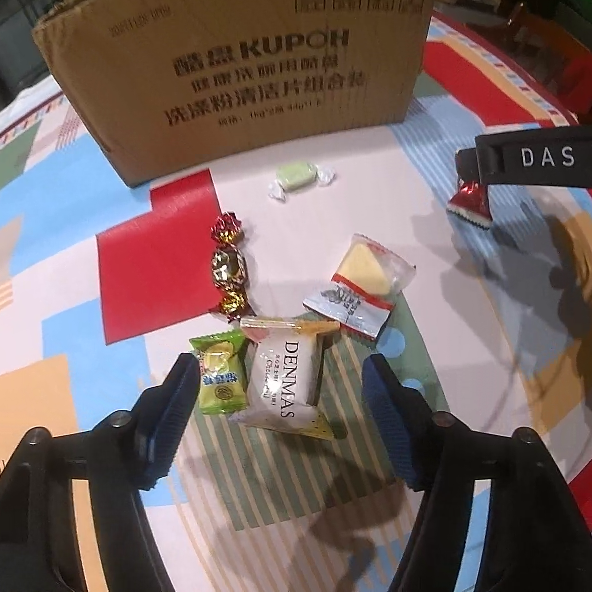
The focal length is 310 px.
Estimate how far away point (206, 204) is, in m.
0.206
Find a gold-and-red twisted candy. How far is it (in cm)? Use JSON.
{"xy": [228, 267], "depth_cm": 16.8}
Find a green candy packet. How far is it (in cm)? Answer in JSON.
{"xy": [219, 374], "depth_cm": 15.1}
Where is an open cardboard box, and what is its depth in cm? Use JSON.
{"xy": [244, 62], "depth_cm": 14.7}
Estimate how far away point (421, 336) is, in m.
0.162
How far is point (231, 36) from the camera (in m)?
0.129
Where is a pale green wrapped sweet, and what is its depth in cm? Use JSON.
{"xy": [299, 176], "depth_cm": 20.0}
